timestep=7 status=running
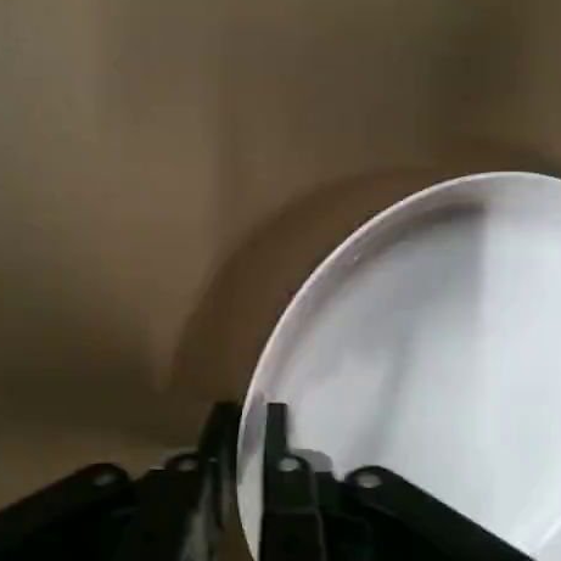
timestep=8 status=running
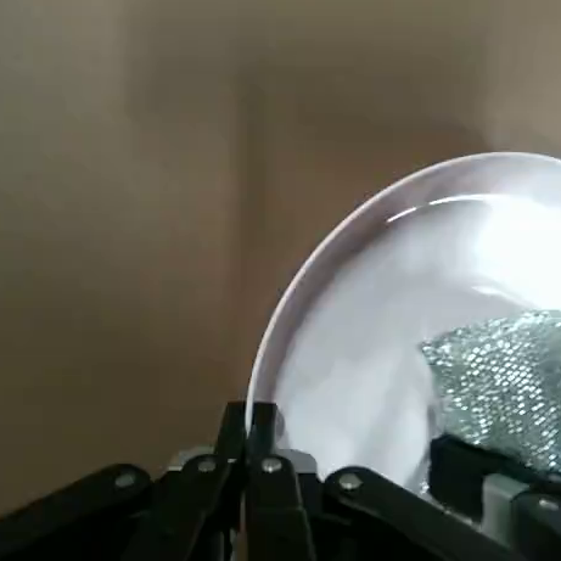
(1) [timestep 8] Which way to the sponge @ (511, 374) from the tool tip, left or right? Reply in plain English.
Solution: From what I can see, right.
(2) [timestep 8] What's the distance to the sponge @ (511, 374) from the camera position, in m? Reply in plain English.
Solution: Close to 0.175 meters.
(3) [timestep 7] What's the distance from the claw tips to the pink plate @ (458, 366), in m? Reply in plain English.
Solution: approx 0.085 meters
